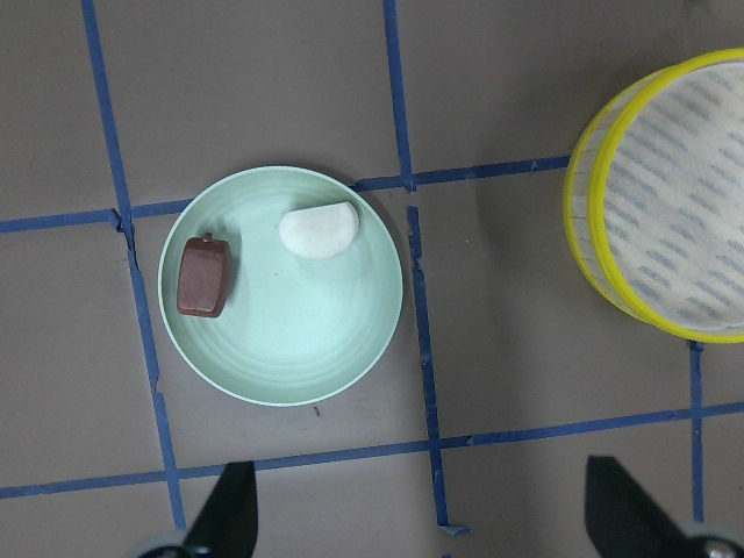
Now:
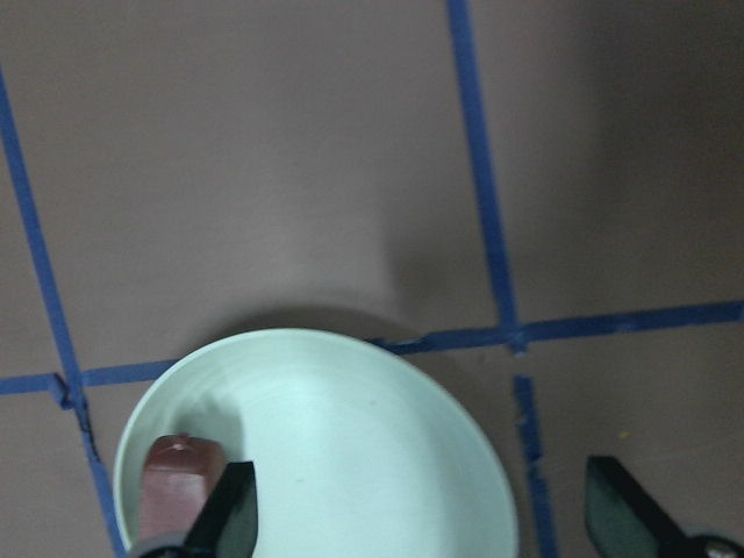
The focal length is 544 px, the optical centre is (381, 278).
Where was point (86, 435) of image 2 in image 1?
[131, 251]
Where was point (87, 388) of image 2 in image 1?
[135, 219]
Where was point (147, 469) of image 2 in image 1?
[186, 253]
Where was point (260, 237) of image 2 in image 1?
[259, 118]
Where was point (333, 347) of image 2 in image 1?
[303, 183]
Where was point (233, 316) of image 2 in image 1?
[238, 169]
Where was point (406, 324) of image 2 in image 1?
[346, 174]
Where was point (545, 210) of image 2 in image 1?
[427, 106]
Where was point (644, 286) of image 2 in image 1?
[480, 152]
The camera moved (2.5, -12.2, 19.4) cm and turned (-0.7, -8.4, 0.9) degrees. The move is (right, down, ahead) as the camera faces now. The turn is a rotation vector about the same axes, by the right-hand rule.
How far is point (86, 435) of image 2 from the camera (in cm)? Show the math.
In image 1: (131, 251)
Lens distortion: small
Corrected for the turn = (131, 251) rotated by (0.7, 8.4, -0.9) degrees = (222, 249)
Parallax in y = 249 - 435 = -186 px
Pixels from centre = 249 - 278 = -29 px
Depth = (focal length · move down - pixels from centre · move ahead) / parallax = (544 · (-12.2) - (-29) · 19.4) / (-186) = (-6636.8 - (-562.6)) / (-186) = -6074.2 / (-186) = 32.7 cm
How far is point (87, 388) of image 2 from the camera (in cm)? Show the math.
In image 1: (135, 219)
Lens distortion: small
Corrected for the turn = (135, 219) rotated by (0.7, 8.4, -0.9) degrees = (225, 219)
Parallax in y = 219 - 388 = -169 px
Pixels from centre = 219 - 278 = -59 px
Depth = (focal length · move down - pixels from centre · move ahead) / parallax = (544 · (-12.2) - (-59) · 19.4) / (-169) = (-6636.8 - (-1144.6)) / (-169) = -5492.2 / (-169) = 32.5 cm
